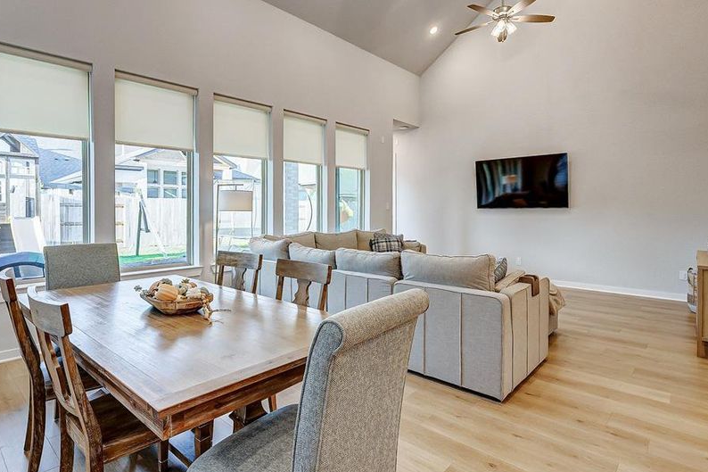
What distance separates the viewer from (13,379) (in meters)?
2.98

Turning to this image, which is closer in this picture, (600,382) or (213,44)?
(600,382)

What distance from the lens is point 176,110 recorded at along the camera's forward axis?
14.2 ft

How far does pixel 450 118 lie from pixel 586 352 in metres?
5.07

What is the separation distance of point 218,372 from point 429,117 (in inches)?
283

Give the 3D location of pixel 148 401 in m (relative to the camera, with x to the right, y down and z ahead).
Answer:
(-0.56, 0.45, 1.08)

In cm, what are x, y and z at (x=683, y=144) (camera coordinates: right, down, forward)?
(431, -120, 498)

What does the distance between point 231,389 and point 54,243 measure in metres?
3.43

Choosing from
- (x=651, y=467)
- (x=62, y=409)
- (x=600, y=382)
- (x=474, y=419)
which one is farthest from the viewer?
(x=600, y=382)

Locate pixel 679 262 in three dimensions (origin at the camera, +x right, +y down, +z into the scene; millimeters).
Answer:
(4311, 349, 5102)

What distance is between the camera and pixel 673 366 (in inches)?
121

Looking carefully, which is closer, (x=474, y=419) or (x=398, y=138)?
(x=474, y=419)

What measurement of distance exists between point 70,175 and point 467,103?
19.9 ft

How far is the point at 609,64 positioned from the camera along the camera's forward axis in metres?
5.45

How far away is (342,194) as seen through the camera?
654 centimetres

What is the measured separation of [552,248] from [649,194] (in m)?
1.48

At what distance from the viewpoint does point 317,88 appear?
19.0ft

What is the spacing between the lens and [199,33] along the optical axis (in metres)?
4.37

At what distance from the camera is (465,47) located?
6.97 m

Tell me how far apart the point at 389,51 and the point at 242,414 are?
6416mm

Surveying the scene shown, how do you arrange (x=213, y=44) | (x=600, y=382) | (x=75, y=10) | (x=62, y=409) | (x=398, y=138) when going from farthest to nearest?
(x=398, y=138) → (x=213, y=44) → (x=75, y=10) → (x=600, y=382) → (x=62, y=409)

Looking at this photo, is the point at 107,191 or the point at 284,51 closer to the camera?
the point at 107,191

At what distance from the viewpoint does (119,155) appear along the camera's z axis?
3.96 metres
